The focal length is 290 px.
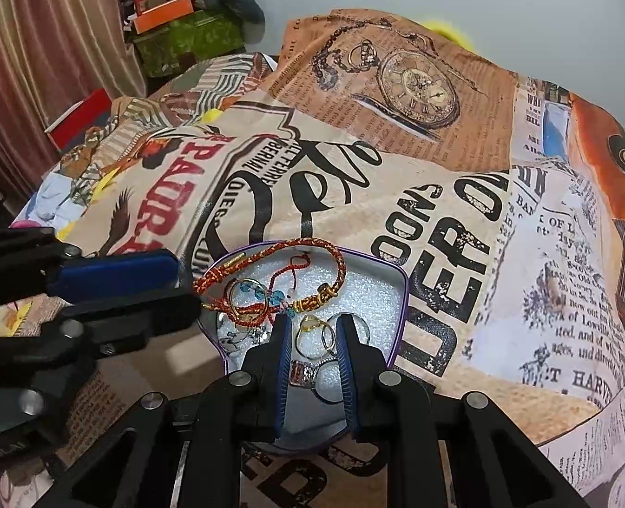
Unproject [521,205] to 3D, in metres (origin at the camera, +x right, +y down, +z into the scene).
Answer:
(0.164, -0.038, 0.179)

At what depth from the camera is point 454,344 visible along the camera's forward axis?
0.437 feet

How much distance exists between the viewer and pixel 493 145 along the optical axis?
31.8cm

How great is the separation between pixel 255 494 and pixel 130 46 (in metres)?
1.798

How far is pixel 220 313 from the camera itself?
13.0 centimetres

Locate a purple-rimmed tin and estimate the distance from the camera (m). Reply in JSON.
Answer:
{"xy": [399, 272], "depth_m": 0.124}

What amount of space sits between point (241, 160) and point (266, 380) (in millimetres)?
172

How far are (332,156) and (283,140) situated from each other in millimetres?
46

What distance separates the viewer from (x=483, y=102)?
13.75 inches

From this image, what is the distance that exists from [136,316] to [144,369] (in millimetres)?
85

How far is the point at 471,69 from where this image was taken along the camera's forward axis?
0.374 meters

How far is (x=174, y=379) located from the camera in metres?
0.136

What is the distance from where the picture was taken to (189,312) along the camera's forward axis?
94mm

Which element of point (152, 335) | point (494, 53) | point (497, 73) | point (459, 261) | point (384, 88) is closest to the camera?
point (152, 335)

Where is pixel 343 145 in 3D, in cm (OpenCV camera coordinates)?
(3.0, -10.3, 26.0)

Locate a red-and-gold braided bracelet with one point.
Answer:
[334, 258]

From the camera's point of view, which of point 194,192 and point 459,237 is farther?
point 194,192

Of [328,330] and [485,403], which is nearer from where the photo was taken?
[485,403]

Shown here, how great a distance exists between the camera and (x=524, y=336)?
0.123 meters

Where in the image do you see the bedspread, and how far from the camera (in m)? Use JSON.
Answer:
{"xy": [457, 234], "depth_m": 0.162}
